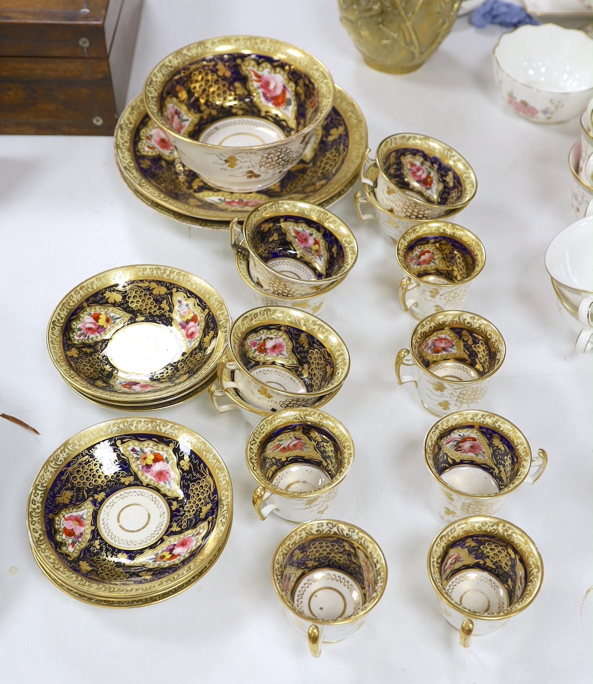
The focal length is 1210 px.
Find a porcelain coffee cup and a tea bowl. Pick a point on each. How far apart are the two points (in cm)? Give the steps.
Porcelain coffee cup: at (327, 578), depth ~ 81.6 cm
Tea bowl: at (238, 107), depth ~ 104.9 cm
Gap across the image ~ 37.1 cm
Depth gap = 104.9 - 81.6 = 23.3 cm
Distance = sqrt(gap across the image**2 + depth gap**2) = sqrt(37.1**2 + 23.3**2) = 43.8 cm
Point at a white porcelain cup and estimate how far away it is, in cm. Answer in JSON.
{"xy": [477, 462], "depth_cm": 87.4}
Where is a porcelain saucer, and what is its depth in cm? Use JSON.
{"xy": [218, 204], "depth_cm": 98.3}
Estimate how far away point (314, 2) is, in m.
1.215
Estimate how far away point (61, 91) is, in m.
1.026
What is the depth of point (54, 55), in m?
1.000
